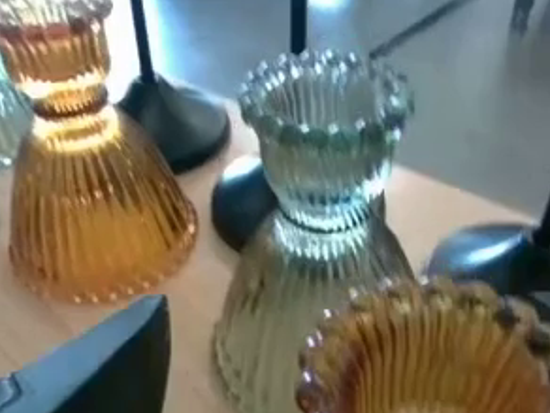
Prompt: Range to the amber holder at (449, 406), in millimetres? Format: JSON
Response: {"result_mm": 94}

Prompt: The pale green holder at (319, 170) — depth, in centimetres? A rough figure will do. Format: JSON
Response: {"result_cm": 13}

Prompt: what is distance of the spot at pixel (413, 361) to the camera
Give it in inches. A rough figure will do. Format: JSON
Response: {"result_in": 4}

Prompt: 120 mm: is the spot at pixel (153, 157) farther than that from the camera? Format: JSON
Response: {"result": true}

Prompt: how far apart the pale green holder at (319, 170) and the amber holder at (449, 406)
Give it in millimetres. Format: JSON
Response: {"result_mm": 58}

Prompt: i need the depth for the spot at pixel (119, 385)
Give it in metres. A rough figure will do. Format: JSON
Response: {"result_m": 0.08}

